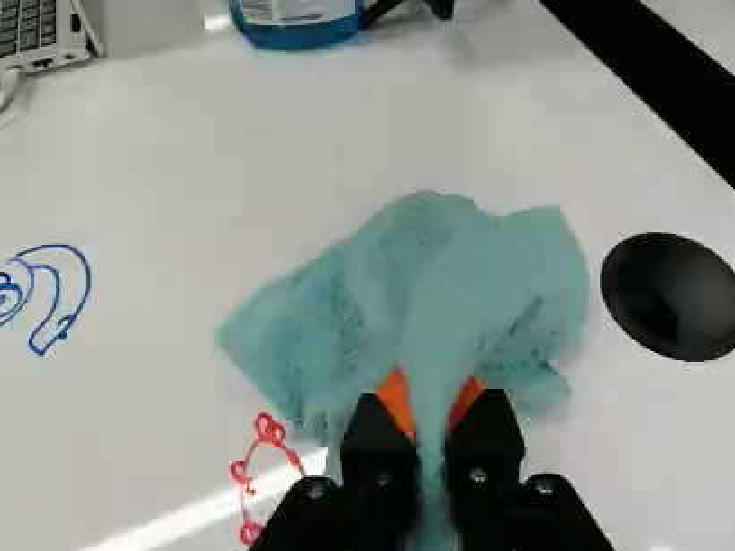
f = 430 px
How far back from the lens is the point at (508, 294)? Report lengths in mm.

~172 millimeters.

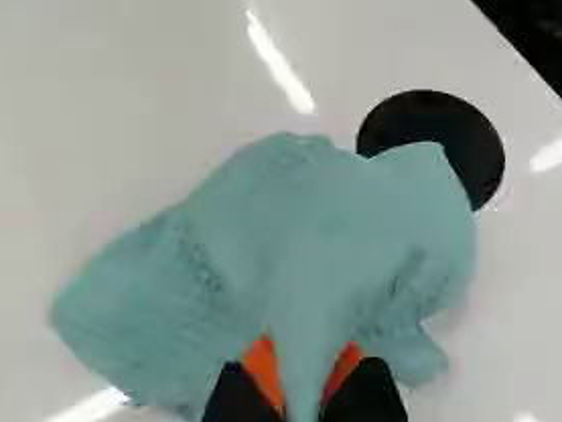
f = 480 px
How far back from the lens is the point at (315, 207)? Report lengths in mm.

~192 millimeters.

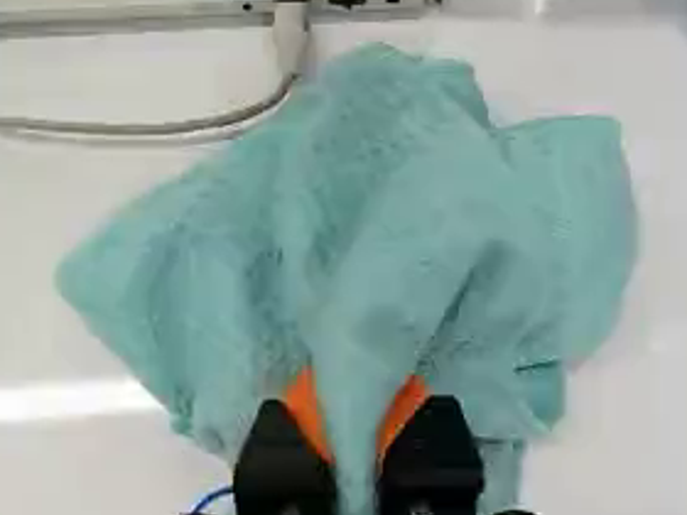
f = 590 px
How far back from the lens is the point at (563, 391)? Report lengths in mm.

~202 millimeters.

